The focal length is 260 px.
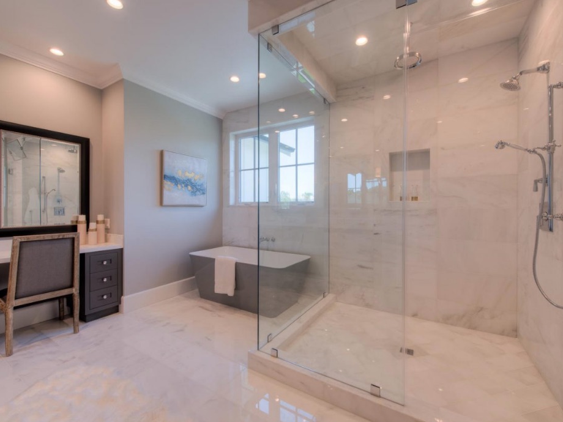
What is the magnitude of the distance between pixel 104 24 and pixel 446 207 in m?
3.38

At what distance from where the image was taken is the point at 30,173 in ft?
8.18

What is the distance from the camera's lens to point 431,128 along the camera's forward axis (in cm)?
251

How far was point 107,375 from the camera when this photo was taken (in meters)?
1.75

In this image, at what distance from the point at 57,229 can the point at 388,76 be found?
360 cm

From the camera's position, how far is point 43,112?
8.53 ft

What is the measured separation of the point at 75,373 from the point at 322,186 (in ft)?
8.36

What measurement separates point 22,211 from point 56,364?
4.93ft

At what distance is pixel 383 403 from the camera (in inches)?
55.0

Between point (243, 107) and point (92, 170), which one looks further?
point (243, 107)

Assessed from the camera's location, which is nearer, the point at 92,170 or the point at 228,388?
the point at 228,388

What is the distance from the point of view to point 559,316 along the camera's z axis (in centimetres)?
153

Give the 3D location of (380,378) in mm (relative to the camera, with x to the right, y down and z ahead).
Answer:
(610, 1032, 1584)

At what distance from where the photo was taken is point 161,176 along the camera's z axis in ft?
10.4

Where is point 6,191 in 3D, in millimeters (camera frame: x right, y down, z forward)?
(-2527, -182, 2348)

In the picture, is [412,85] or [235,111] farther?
[235,111]

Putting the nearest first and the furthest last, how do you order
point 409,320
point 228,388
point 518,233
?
1. point 228,388
2. point 518,233
3. point 409,320

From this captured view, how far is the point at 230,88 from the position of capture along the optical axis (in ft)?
10.6

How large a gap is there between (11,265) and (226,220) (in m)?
2.44

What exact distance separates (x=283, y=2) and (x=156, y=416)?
2.69m

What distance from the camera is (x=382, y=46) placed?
7.07 feet

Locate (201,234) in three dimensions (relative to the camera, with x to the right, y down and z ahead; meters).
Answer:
(-1.17, 0.34, 3.75)

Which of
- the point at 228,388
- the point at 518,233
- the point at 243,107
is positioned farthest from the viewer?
the point at 243,107
